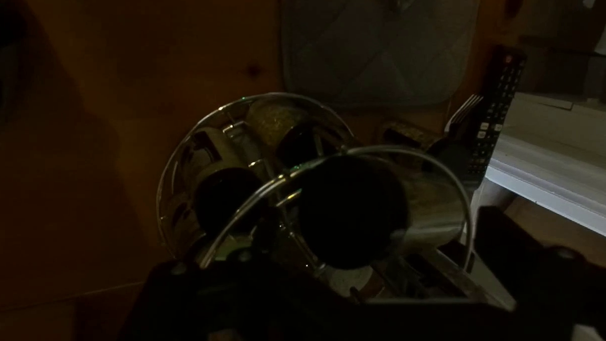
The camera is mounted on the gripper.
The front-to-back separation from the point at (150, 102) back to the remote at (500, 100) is 5 in.
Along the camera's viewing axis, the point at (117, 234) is 12 in out.
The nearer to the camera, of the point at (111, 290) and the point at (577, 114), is the point at (111, 290).
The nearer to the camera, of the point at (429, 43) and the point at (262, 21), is the point at (262, 21).
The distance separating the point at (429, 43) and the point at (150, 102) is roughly 10 in.
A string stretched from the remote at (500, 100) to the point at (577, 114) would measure 53 in.
